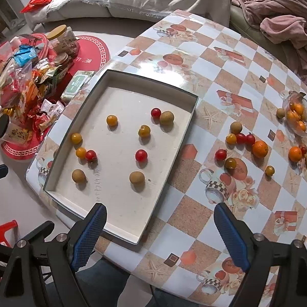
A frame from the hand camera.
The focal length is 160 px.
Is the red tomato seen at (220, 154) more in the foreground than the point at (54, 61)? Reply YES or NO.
YES
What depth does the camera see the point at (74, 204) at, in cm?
approximately 26.9 centimetres
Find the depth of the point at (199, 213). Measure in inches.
approximately 10.4 inches
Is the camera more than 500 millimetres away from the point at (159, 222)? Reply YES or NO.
NO
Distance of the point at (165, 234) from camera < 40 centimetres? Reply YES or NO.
YES
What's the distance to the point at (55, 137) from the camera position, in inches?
approximately 12.2 inches
